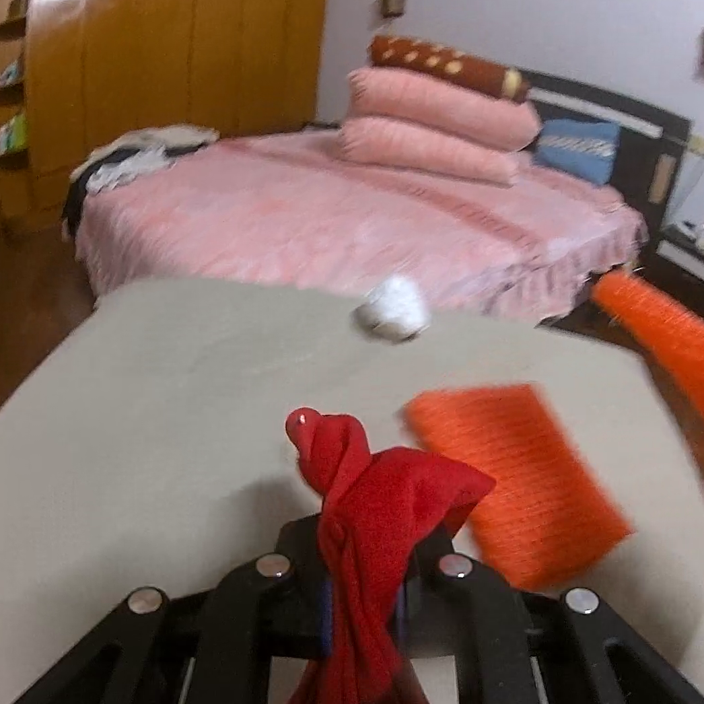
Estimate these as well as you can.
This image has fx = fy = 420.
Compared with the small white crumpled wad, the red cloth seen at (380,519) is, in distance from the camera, closer.
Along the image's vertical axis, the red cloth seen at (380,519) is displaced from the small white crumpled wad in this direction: down.
